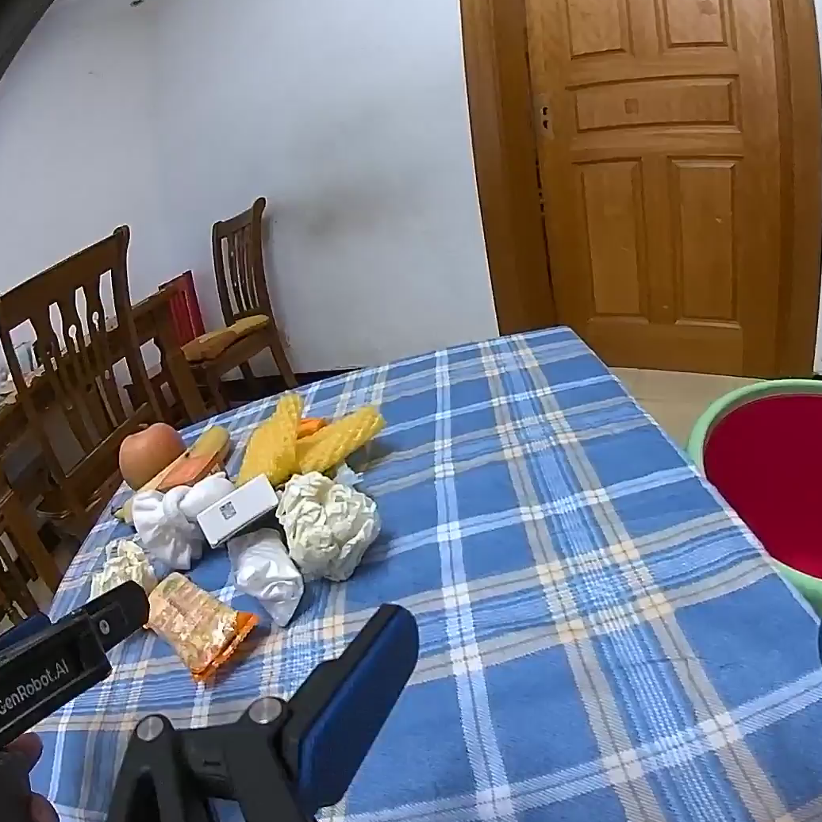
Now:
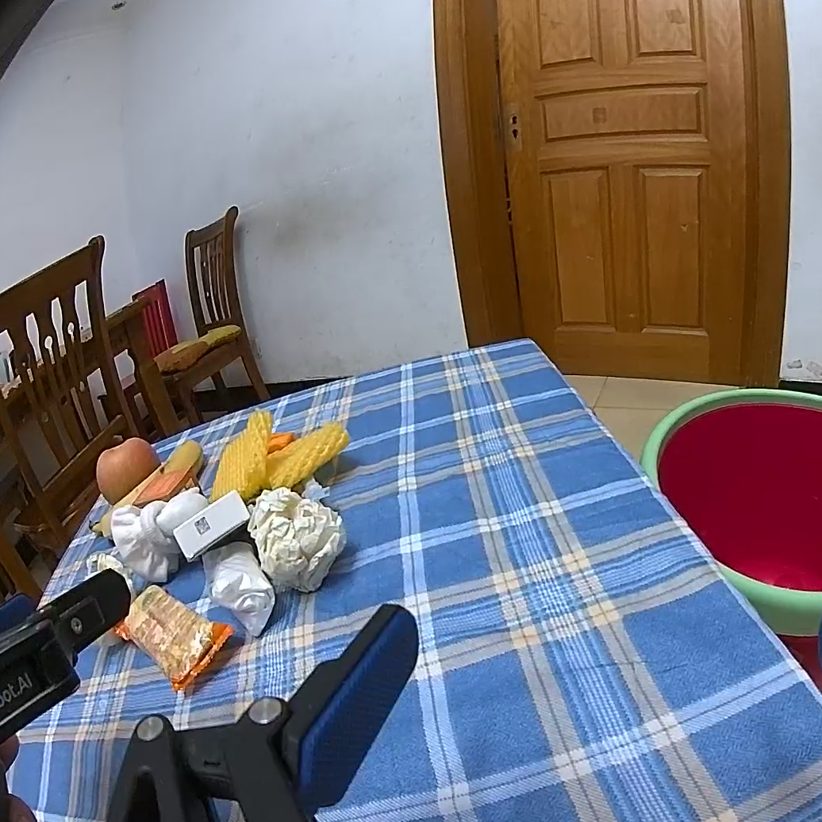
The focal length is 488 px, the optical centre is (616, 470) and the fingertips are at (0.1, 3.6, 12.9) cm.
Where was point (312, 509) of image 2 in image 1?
[344, 495]
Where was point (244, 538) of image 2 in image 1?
[272, 524]
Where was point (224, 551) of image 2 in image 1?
[251, 537]
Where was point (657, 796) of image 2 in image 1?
[712, 800]
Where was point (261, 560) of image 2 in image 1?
[290, 547]
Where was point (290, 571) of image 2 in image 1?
[320, 559]
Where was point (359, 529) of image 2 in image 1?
[394, 516]
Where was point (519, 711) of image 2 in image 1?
[567, 709]
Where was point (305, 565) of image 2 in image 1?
[337, 553]
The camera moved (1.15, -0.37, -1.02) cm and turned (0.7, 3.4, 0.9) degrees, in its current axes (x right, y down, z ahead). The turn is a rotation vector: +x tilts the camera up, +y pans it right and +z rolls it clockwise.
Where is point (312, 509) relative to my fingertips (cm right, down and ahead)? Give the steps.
Same point in image 1: (344, 495)
Lens distortion: too large to triangulate
Depth ≈ 22.8 cm
Right of the camera ≈ -16.6 cm
Down from the camera ≈ 2.2 cm
Offset = (right, down, depth) − fingertips = (-16.6, 2.2, 22.8) − (0.1, 3.6, 12.9) = (-16.7, -1.4, 9.9) cm
Between the fingers? no
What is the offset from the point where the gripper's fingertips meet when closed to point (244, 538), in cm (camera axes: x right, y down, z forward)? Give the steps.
Same point in image 1: (272, 524)
Lens distortion: too large to triangulate
Depth ≈ 22.5 cm
Right of the camera ≈ -22.0 cm
Down from the camera ≈ 4.0 cm
Offset = (right, down, depth) − fingertips = (-22.0, 4.0, 22.5) − (0.1, 3.6, 12.9) = (-22.1, 0.4, 9.6) cm
Between the fingers? no
